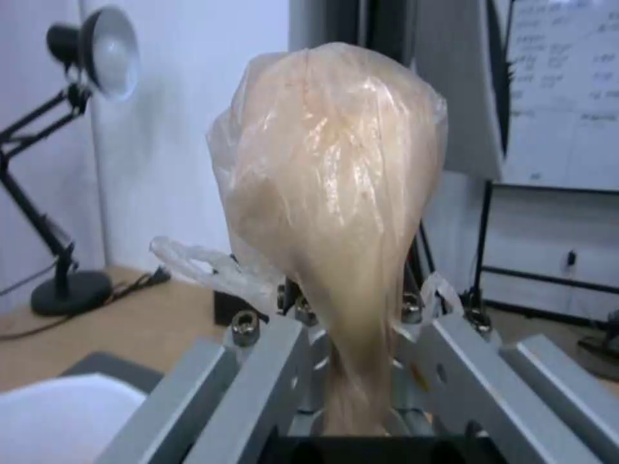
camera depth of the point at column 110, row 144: 808mm
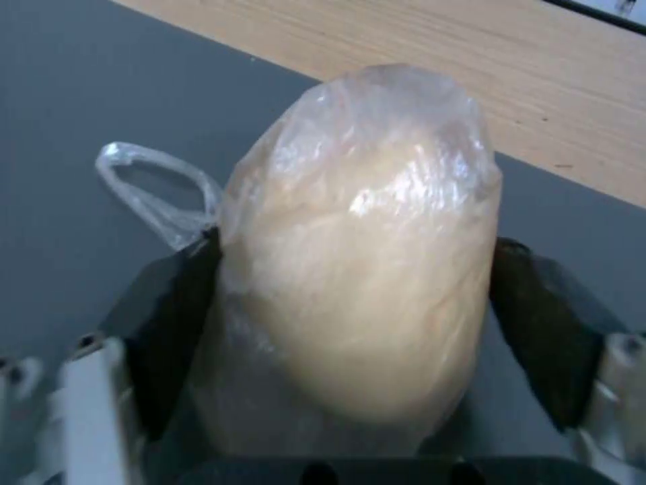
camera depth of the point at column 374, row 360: 90mm
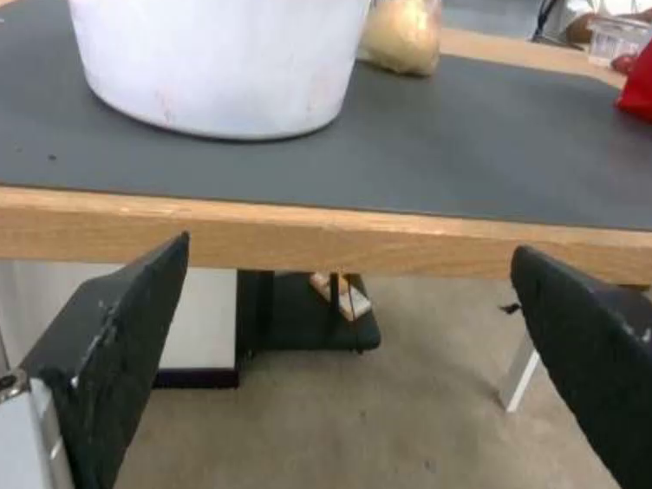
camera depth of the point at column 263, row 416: 1096mm
